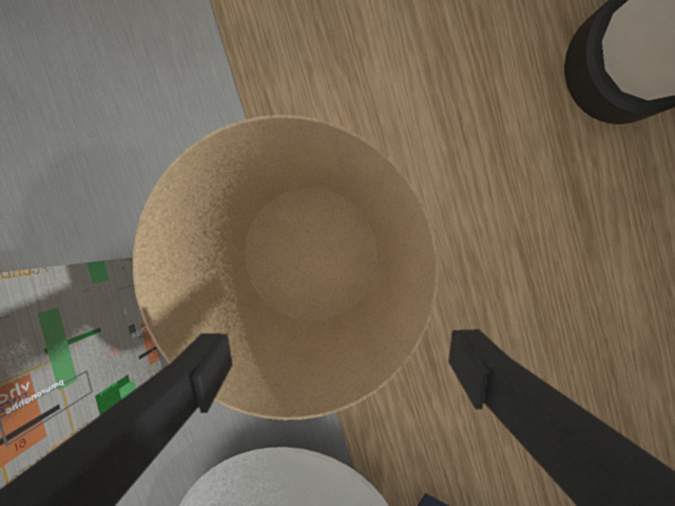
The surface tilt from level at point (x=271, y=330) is 77°.
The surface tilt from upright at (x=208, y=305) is 9°.
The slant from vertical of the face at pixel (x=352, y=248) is 90°.
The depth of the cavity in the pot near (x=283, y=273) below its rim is 3.8 in.
